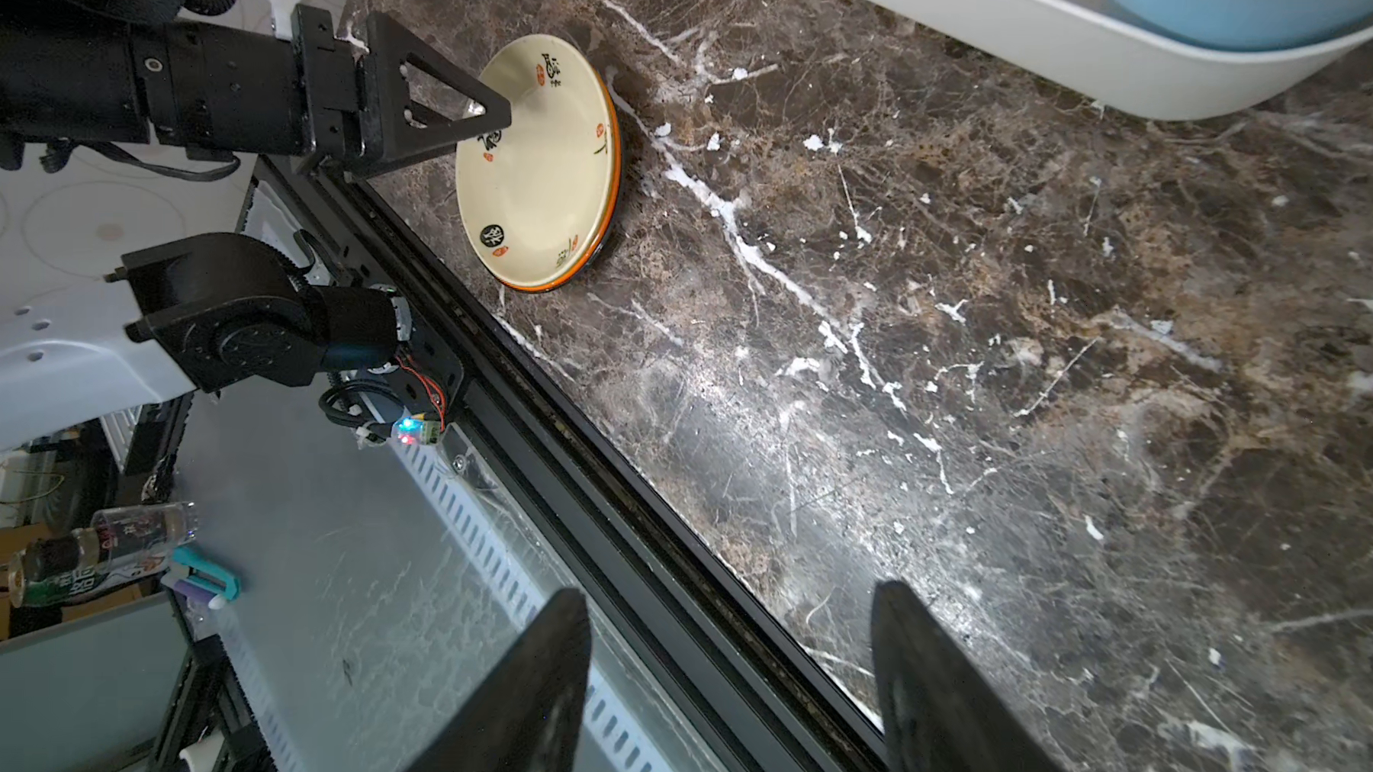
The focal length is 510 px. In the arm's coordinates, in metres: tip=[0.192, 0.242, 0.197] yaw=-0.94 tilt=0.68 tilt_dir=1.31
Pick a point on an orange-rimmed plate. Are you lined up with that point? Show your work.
Orange-rimmed plate: pixel (536, 173)
Spot straight below the gripper: (894, 441)
Offset right in the picture ~ -0.236 m
Offset up in the picture ~ 0.160 m
Picture right, in the arm's axes = (cos(yaw), sin(yaw)) = (cos(-0.94), sin(-0.94)) = (0.590, -0.808)
Picture up, in the arm's axes = (-sin(yaw), cos(yaw)) = (0.808, 0.590)
Move = offset right * picture right + offset up * picture up = -0.236 * (0.590, -0.808) + 0.160 * (0.808, 0.590) = (-0.010, 0.285) m
New position = tip + move = (0.192, 0.242) + (-0.010, 0.285) = (0.182, 0.527) m
Length of the move = sqrt((-0.010)**2 + 0.285**2) = 0.285 m
Lined up (within 0.02 m)? 0.285 >= 0.02, so no
